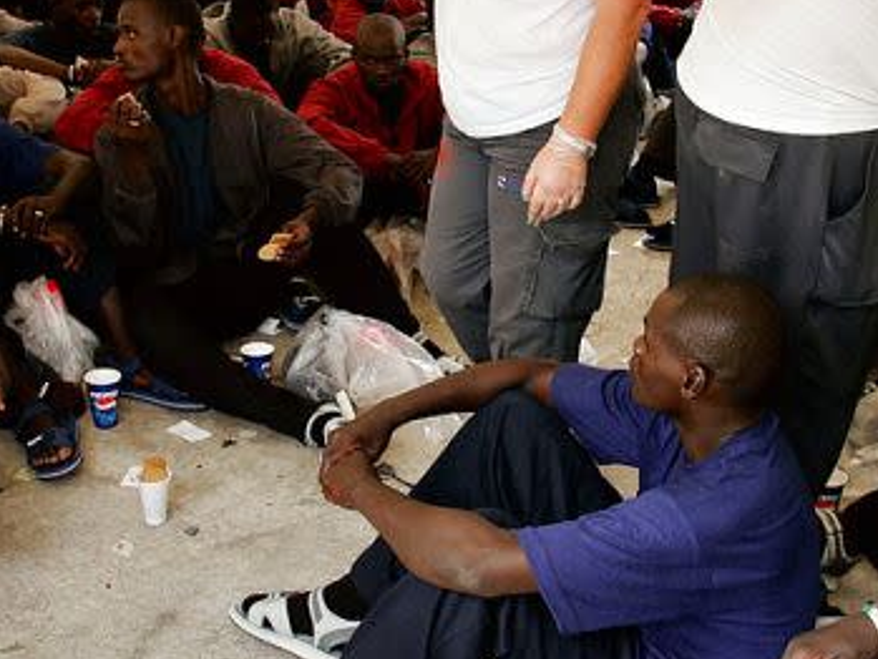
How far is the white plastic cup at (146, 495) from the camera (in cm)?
250.5
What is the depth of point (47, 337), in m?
3.051
